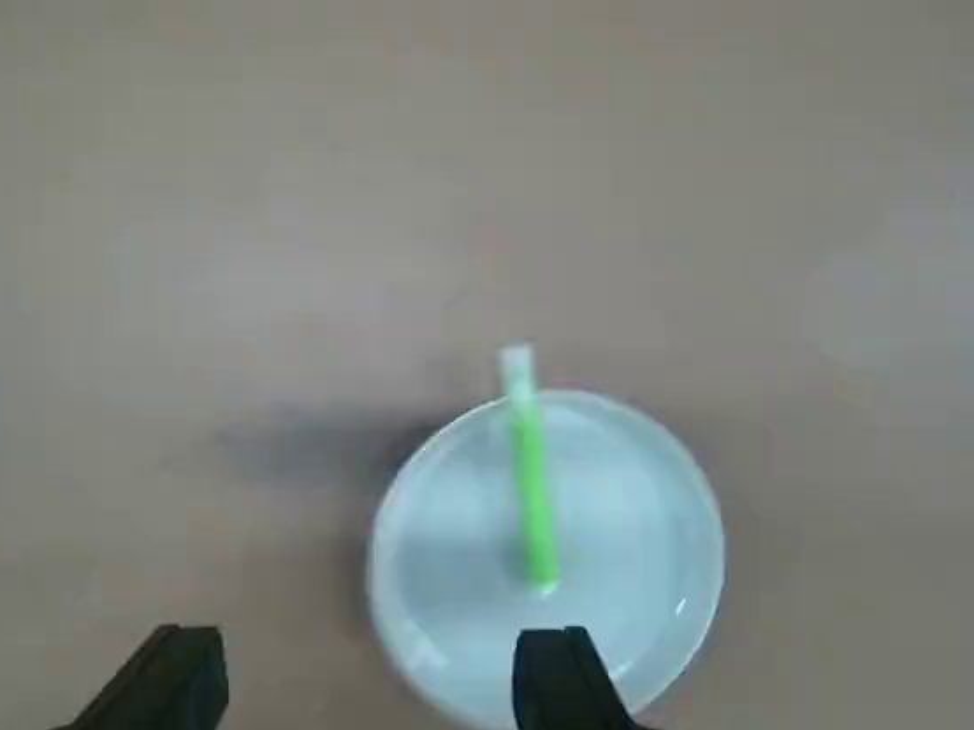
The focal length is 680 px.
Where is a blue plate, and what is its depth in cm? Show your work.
Pixel: (632, 607)
Edge pixels: (366, 594), (721, 524)
Size in the image = √((721 − 366)² + (594 − 524)²) = 362 px
Real size ≈ 19.2 cm
Distance = focal length × real size ÷ size in the image = 680 × 19.2 ÷ 362 = 36.1 cm
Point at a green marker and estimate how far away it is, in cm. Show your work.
Pixel: (528, 475)
Edge pixels: (515, 346), (547, 592)
Size in the image = √((547 − 515)² + (592 − 346)²) = 248 px
Real size ≈ 13.3 cm
Distance = focal length × real size ÷ size in the image = 680 × 13.3 ÷ 248 = 36.5 cm
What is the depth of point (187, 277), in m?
0.36
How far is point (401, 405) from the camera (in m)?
0.36
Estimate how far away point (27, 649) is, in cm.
36.9
